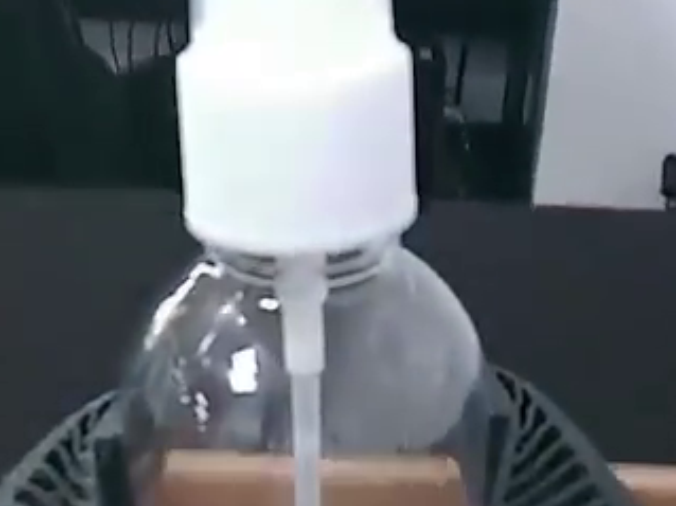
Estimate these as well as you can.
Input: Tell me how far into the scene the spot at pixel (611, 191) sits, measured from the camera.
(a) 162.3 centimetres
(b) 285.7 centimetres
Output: a
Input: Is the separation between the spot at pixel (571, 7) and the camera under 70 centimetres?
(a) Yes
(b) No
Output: b
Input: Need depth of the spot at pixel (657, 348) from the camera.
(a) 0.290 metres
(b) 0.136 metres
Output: a
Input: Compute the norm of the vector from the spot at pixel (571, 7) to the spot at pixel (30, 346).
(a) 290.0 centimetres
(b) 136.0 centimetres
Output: b
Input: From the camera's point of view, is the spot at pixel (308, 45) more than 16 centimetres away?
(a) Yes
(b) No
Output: b
